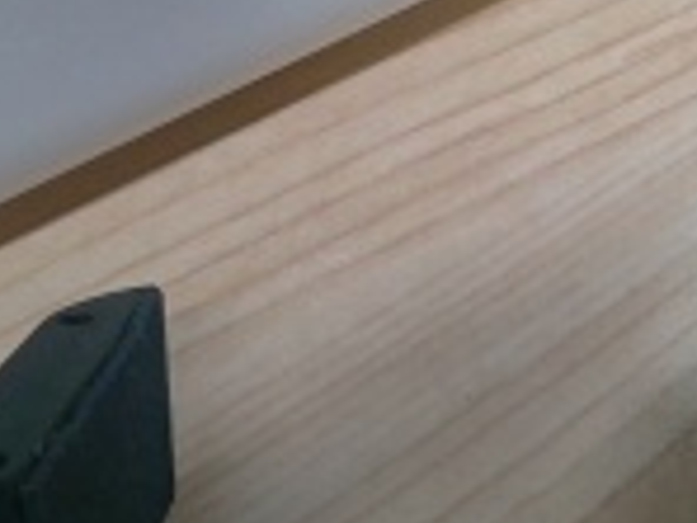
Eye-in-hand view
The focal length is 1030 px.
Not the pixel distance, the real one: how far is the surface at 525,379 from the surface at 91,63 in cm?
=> Around 5.7 cm.
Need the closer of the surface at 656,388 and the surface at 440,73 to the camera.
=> Should be the surface at 656,388.
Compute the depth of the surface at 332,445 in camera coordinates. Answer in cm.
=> 10.9 cm, roughly.
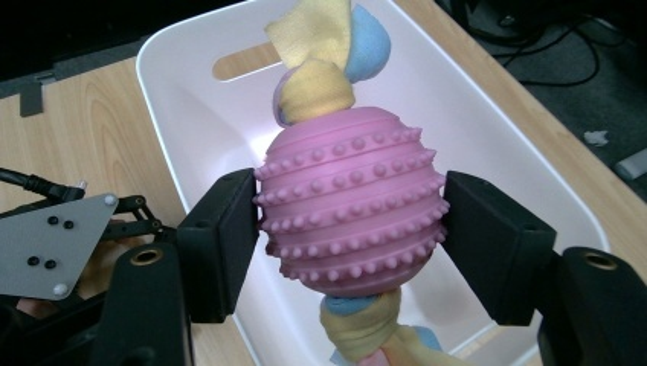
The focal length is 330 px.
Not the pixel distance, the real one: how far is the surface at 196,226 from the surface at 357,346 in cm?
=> Around 5.4 cm.
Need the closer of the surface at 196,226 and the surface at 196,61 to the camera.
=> Should be the surface at 196,226.
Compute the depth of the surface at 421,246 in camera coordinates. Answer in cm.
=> 8.3 cm, roughly.
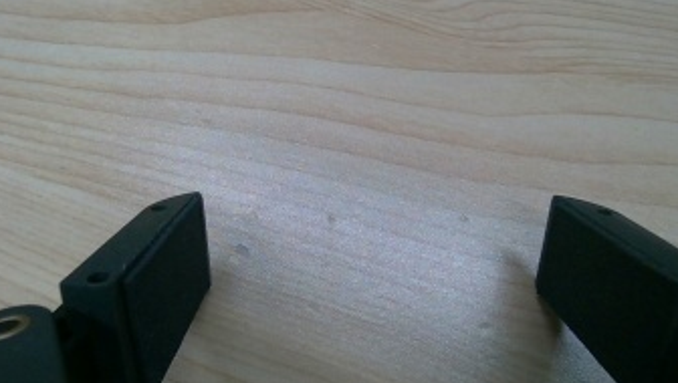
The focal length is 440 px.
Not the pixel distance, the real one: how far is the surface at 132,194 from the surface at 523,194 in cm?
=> Around 9.9 cm.
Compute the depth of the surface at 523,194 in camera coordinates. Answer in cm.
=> 11.1 cm, roughly.
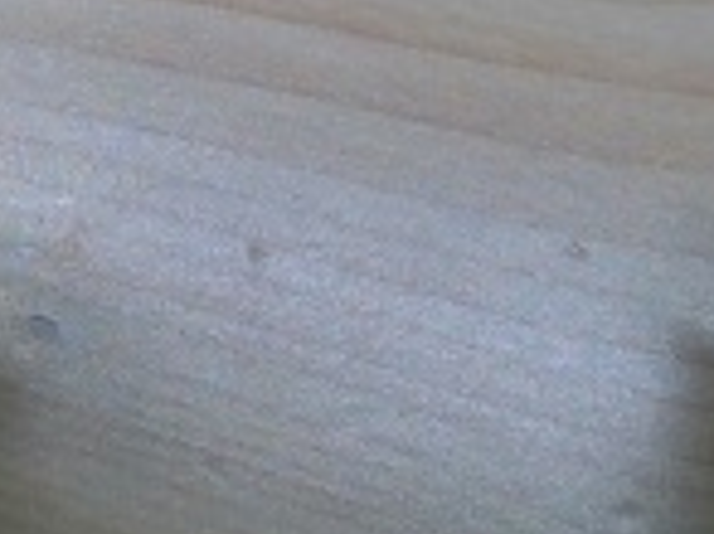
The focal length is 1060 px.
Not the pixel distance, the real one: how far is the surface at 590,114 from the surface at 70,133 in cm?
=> Around 5.7 cm.
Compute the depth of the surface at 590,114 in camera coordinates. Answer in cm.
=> 11.7 cm, roughly.
